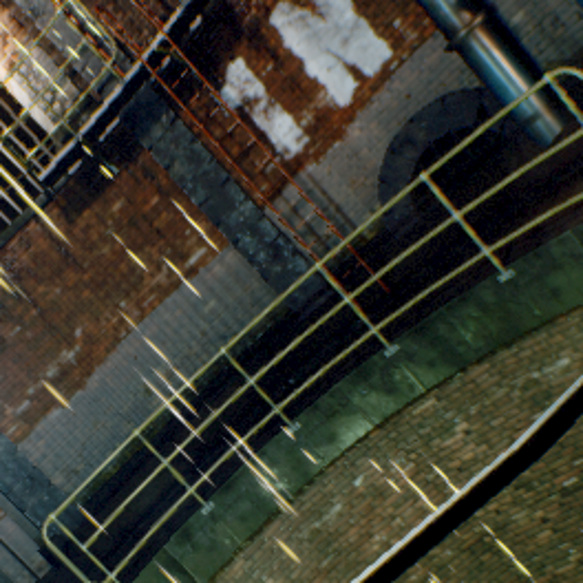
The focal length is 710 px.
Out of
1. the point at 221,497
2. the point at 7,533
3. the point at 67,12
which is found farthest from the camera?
the point at 67,12

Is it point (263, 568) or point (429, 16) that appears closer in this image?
point (263, 568)

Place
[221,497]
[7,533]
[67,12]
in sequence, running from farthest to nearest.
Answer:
[67,12]
[7,533]
[221,497]

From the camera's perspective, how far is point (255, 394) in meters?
11.1

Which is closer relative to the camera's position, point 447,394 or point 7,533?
point 447,394

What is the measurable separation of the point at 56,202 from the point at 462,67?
242 inches

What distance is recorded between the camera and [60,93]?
11.5m

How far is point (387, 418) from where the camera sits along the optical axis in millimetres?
8925

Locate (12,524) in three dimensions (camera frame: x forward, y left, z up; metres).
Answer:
(9.99, 4.33, -3.58)

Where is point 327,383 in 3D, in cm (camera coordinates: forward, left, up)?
(893, -41, -118)

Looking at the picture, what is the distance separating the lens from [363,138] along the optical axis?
11.3 metres

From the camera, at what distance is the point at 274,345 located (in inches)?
465

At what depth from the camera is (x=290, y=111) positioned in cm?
1142

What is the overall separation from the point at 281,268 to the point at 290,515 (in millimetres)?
4254

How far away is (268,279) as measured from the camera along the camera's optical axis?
38.6ft

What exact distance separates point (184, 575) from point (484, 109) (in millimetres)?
7091

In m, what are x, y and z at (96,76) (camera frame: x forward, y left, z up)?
(11.44, 3.07, 3.17)

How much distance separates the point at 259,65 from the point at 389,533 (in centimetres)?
691

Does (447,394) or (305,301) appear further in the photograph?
(305,301)

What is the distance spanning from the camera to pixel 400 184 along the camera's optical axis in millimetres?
11191

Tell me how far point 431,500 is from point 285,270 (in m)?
4.38

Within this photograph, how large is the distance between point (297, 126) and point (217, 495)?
19.0 ft

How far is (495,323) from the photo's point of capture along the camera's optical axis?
7.98 meters
